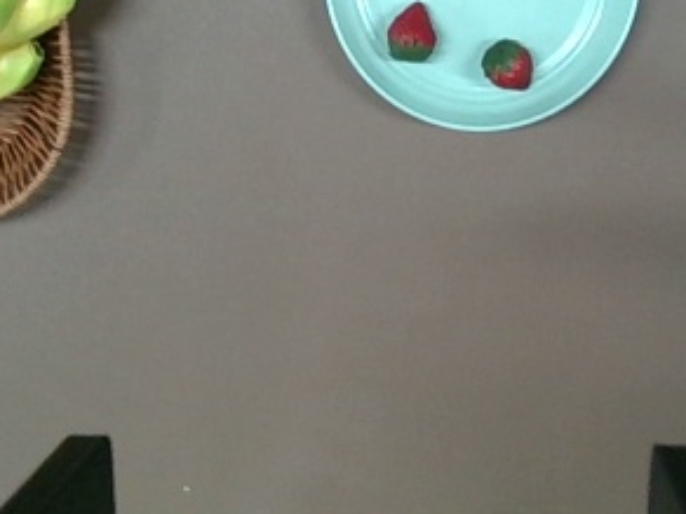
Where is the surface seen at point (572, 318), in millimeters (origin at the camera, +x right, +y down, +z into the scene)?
(164, 43, 644)

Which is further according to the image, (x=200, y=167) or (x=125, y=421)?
(x=125, y=421)

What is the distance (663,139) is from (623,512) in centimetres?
28.9

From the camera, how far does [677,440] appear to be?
667 mm

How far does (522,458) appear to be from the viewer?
0.686m

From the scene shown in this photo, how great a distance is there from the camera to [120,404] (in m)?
0.708

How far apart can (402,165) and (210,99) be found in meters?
0.138

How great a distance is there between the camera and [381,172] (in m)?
0.625

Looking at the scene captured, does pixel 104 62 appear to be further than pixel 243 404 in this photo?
No

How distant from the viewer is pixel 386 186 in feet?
2.061

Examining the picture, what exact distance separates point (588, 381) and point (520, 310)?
0.244 ft

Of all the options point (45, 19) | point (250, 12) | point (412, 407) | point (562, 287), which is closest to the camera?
point (45, 19)

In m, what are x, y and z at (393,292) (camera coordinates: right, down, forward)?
(0.037, 0.024, 0.654)

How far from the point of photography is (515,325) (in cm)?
65.1

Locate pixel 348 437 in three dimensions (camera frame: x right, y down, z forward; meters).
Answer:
(0.006, 0.132, 0.697)

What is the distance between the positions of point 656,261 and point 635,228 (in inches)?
1.14

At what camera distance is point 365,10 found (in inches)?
22.67

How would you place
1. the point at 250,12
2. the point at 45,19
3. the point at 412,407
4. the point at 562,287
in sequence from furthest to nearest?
1. the point at 412,407
2. the point at 562,287
3. the point at 250,12
4. the point at 45,19

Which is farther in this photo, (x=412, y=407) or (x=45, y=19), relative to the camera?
(x=412, y=407)

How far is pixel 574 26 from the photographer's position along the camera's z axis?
57.1 cm

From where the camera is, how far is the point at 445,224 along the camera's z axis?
632 millimetres

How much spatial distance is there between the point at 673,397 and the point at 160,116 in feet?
1.363

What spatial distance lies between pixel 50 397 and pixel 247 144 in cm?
24.8
